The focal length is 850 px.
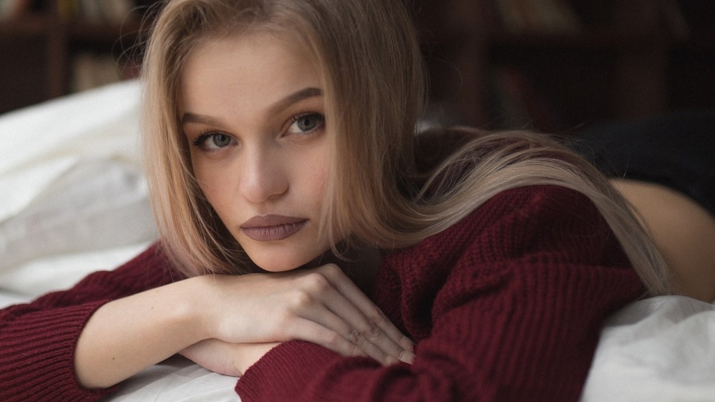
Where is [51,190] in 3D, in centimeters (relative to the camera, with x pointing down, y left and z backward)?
(-2, 47, -128)

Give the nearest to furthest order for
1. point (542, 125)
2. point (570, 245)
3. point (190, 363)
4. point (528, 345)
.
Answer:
point (528, 345)
point (570, 245)
point (190, 363)
point (542, 125)

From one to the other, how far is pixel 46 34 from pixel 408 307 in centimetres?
235

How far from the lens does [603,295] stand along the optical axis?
72 centimetres

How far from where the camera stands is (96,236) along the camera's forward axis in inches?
51.2

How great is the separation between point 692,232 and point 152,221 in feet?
2.66

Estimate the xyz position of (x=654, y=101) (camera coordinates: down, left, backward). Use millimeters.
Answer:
(-370, -1098, -3233)

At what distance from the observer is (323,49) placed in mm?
720

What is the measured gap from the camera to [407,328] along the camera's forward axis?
2.66 feet

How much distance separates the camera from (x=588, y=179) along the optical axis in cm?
83

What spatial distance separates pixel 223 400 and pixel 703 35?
299 centimetres

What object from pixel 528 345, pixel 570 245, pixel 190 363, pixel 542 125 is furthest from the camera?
pixel 542 125

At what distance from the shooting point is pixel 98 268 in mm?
1223

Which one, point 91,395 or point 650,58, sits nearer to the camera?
point 91,395

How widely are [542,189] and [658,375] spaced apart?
20cm

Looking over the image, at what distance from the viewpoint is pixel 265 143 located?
75cm

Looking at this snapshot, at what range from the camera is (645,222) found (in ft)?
3.48

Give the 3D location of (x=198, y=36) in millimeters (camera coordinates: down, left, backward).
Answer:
(-149, 144, -764)

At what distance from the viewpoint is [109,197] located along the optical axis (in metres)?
1.31

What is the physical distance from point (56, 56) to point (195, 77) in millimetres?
2126

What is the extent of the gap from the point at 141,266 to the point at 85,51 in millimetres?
2116

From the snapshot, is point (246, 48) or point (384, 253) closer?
point (246, 48)

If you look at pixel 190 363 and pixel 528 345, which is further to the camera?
pixel 190 363
